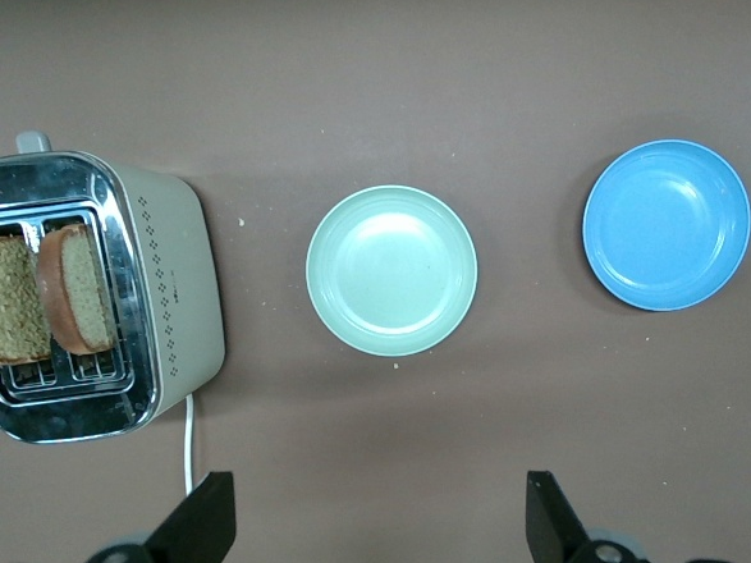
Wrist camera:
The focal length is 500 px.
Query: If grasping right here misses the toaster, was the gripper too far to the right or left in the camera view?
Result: right
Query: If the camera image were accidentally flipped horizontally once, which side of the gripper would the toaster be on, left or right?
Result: right
